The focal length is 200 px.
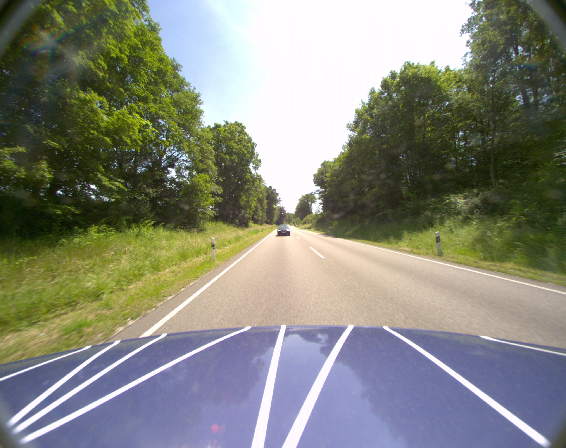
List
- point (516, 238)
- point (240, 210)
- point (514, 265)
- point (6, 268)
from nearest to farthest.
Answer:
point (6, 268) < point (514, 265) < point (516, 238) < point (240, 210)

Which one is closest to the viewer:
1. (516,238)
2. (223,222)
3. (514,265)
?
(514,265)

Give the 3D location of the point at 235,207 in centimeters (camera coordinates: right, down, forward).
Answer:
(-950, -363, 3898)

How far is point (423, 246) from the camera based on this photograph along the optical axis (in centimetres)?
1294

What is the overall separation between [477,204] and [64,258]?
2313 cm

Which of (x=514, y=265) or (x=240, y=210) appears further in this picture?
(x=240, y=210)

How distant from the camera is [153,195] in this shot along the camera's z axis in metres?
16.3

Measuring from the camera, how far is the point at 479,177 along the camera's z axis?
73.6 ft

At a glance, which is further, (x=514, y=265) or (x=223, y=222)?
(x=223, y=222)

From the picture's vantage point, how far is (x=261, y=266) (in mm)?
8007

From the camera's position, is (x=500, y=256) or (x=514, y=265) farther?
(x=500, y=256)

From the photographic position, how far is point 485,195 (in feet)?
49.6

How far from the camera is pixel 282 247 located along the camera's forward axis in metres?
14.0

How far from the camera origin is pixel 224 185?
1286 inches

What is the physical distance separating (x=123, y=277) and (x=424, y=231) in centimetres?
1873

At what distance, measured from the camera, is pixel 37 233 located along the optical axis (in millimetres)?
7989

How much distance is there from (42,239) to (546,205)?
76.5 feet

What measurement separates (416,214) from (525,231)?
16.5m

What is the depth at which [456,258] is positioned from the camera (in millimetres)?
8345

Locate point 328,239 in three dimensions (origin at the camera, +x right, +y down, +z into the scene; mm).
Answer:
(4626, 1332, 20627)

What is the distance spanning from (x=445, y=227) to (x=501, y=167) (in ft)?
46.1

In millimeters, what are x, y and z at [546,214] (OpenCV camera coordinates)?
(13607, -612, 10295)

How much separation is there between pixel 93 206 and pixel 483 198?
26.0 m
